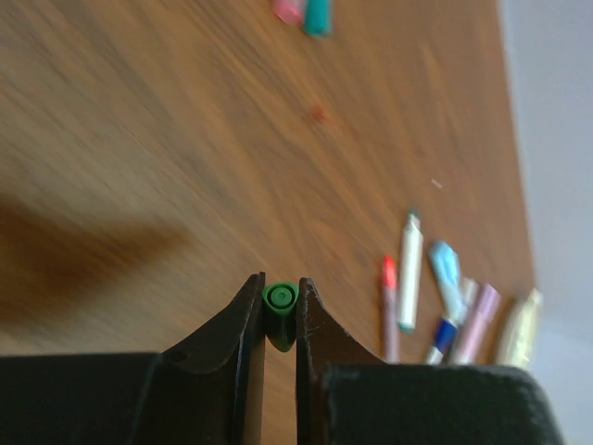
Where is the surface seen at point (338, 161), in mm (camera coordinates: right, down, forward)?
(23, -41, 234)

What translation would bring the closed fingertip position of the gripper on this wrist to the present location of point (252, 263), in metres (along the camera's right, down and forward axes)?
(-0.019, -0.004, 0.049)

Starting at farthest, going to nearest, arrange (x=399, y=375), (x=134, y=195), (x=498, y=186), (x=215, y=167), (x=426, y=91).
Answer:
(x=498, y=186)
(x=426, y=91)
(x=215, y=167)
(x=134, y=195)
(x=399, y=375)

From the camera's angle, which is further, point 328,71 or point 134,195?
point 328,71

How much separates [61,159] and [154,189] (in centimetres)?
3.5

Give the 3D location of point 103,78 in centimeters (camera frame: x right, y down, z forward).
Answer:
(-7.4, -5.4, 13.2)

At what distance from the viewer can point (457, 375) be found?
0.109 feet

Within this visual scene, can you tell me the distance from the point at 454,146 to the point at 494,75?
0.117 m

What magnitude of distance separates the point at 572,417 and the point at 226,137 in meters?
0.987

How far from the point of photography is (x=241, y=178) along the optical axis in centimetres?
18.3

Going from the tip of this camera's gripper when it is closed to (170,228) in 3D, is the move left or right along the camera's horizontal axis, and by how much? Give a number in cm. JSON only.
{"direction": "left", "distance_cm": 5.1}

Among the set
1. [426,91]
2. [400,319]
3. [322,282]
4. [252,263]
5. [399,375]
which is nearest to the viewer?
[399,375]

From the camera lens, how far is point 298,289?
4.90 inches

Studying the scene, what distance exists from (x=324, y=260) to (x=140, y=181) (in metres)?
0.131

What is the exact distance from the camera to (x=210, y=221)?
175 millimetres

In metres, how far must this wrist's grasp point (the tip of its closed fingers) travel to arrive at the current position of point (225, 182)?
0.061

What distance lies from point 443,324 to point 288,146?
0.303 meters

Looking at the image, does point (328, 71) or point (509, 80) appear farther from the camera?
point (509, 80)

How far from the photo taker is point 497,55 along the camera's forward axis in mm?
392

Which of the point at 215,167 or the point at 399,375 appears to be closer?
the point at 399,375

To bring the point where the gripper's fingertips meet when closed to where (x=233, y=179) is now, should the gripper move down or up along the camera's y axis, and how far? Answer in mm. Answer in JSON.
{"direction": "up", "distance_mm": 47}

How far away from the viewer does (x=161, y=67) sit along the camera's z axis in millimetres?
146

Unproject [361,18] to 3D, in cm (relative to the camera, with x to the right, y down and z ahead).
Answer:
(3.8, -13.1, 22.6)

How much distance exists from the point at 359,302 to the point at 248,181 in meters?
0.143

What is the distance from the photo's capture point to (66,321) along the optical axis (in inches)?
5.40

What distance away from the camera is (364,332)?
29.2 centimetres

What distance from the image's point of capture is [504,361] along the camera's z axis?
0.577 m
